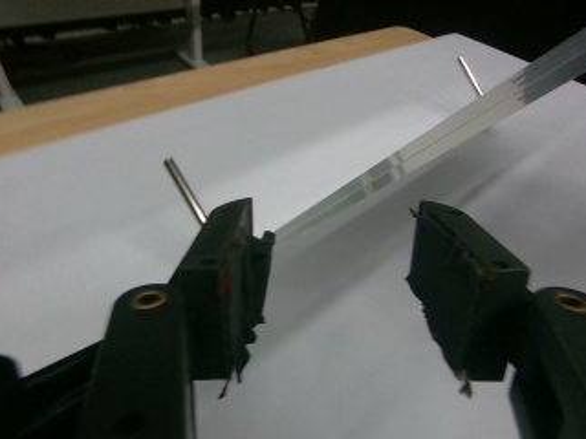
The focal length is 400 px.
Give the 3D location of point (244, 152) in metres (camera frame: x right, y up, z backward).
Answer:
(-0.037, 0.052, -0.308)

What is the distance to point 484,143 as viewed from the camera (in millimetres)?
365

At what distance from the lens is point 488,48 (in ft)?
1.889

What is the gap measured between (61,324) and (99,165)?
0.126 m

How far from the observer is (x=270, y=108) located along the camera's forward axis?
0.362m

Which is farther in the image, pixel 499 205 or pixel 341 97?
pixel 341 97

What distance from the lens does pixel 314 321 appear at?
205mm

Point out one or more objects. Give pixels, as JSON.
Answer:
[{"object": "clear acrylic strip", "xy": [460, 116]}]

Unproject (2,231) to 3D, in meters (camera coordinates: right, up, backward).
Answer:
(-0.163, -0.007, -0.224)

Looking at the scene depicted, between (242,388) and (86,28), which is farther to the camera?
(86,28)

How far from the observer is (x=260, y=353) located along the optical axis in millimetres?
189

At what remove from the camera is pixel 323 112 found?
0.370 meters

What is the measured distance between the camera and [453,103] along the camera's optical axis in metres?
0.420

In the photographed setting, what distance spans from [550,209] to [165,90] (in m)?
0.364

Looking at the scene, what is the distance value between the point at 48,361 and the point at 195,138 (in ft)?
0.624

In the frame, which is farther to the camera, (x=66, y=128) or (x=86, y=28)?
(x=86, y=28)

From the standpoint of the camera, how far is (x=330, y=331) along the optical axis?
20.2 centimetres

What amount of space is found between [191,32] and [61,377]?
1954 millimetres
